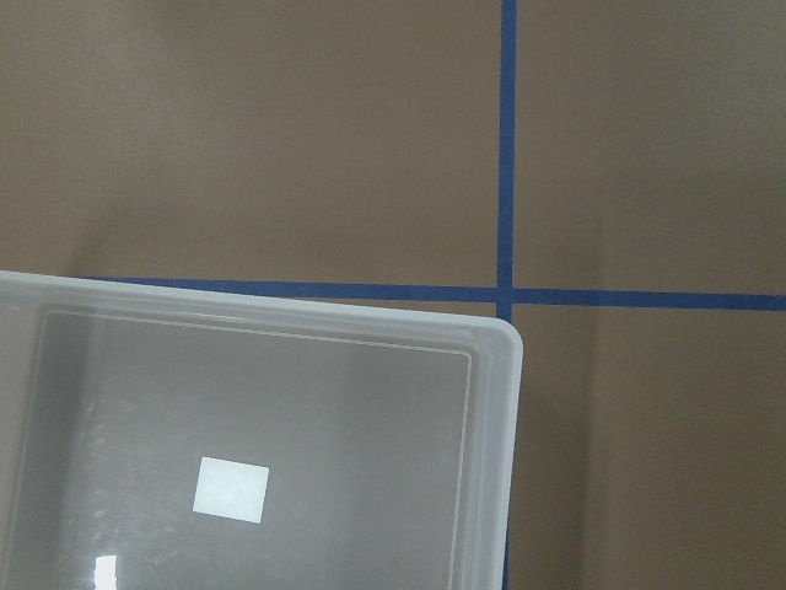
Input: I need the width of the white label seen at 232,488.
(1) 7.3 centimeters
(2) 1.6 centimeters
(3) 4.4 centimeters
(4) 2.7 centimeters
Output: 3
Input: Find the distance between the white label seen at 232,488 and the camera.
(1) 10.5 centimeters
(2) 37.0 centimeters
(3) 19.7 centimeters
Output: 2
